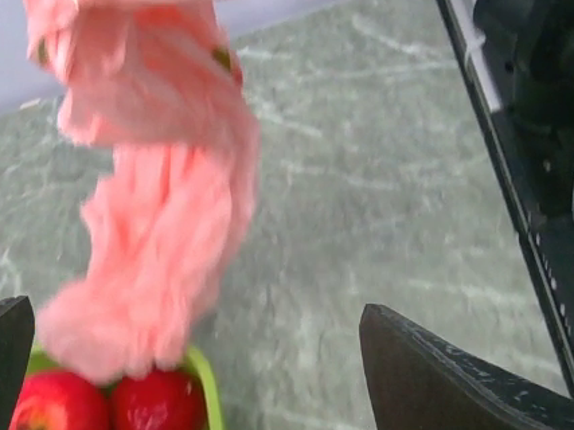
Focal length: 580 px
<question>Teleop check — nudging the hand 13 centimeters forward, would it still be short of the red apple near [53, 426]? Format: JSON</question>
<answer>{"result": false}</answer>
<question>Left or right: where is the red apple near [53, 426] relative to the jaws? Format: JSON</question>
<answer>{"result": "left"}</answer>
